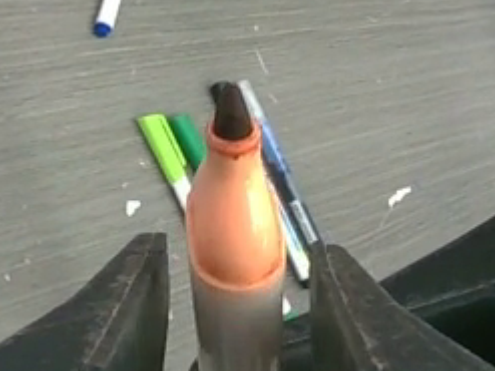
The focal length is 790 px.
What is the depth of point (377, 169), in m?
0.581
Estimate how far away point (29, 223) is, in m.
0.391
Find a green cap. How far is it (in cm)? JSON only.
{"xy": [155, 129], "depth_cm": 44.6}
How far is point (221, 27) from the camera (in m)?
0.517
